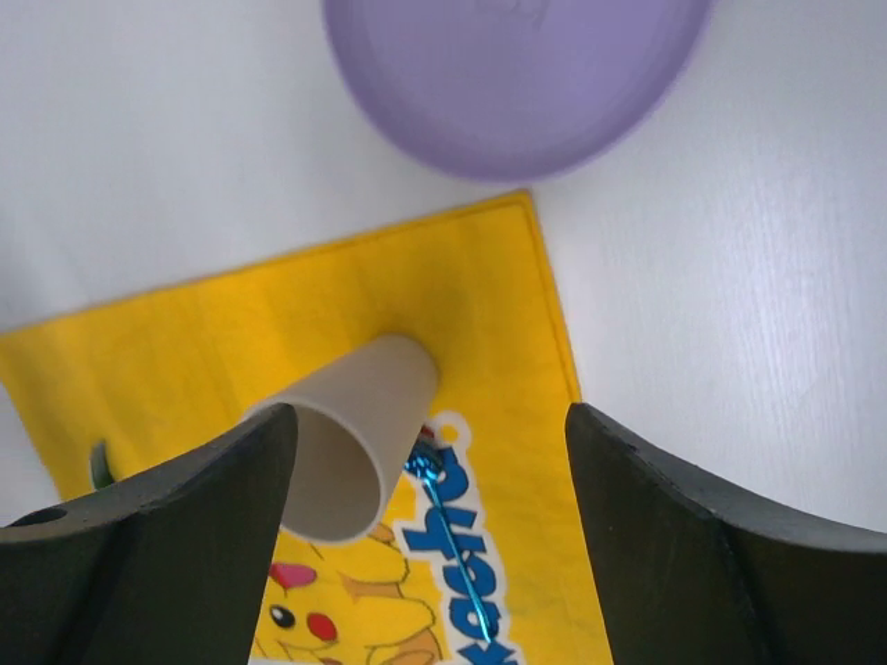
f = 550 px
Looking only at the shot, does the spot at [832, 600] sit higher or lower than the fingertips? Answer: Lower.
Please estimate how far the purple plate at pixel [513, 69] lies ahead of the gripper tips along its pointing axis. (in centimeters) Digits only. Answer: 22.0
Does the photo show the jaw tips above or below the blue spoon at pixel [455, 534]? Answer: Above.
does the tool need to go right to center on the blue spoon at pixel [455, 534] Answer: Yep.
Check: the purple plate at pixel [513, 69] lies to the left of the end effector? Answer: Nope.
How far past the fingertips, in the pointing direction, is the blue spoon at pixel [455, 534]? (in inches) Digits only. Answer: 2.8
